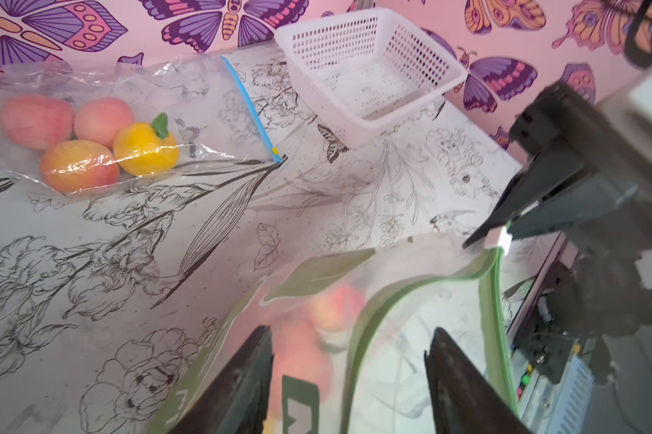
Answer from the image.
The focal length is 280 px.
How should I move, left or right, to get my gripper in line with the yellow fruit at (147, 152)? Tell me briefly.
Left, judging by the image.

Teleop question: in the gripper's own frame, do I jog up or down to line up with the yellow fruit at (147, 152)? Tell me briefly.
Move the gripper down.

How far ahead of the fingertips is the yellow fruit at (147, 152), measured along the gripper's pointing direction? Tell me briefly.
The yellow fruit at (147, 152) is 280 mm ahead.

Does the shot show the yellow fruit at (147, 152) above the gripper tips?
Yes.

